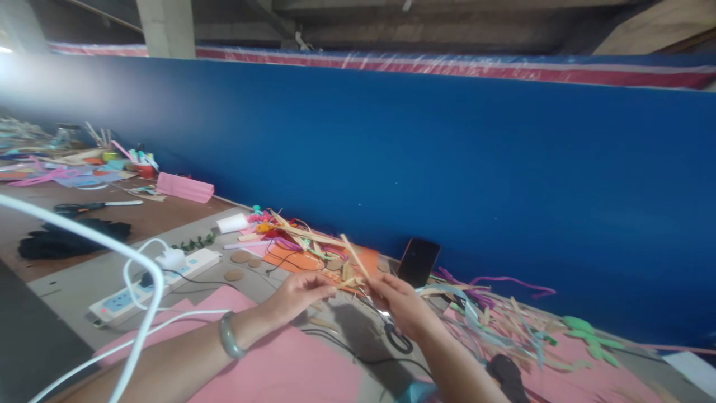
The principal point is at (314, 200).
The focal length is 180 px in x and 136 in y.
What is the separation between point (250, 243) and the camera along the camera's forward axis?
1.677ft

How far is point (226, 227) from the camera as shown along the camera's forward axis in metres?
0.532

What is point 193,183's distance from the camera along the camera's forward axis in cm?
70.6

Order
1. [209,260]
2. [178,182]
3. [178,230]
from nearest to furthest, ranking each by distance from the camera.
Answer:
1. [209,260]
2. [178,230]
3. [178,182]

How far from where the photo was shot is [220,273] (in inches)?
15.70

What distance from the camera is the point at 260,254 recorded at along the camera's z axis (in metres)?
0.480

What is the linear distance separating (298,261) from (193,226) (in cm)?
35.3

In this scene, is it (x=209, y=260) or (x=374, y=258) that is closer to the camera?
(x=209, y=260)

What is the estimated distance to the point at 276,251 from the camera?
0.498 meters

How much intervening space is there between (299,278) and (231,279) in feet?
0.612

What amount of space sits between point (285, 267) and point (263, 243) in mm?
116

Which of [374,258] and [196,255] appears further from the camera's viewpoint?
[374,258]

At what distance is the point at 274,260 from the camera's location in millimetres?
466

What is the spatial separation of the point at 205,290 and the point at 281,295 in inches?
7.32

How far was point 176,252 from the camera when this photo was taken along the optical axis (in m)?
0.350

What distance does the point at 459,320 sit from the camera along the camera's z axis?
39.7 cm

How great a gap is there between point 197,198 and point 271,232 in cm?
39.7

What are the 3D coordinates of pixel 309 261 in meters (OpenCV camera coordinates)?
(-0.014, 0.219, 0.484)

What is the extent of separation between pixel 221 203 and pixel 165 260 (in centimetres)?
43.3

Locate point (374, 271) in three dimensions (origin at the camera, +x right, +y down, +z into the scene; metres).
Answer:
(0.166, 0.259, 0.496)

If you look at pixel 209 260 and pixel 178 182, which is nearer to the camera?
pixel 209 260

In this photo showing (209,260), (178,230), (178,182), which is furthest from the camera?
(178,182)

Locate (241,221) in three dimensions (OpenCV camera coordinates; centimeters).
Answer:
(-22.7, 8.2, 54.8)
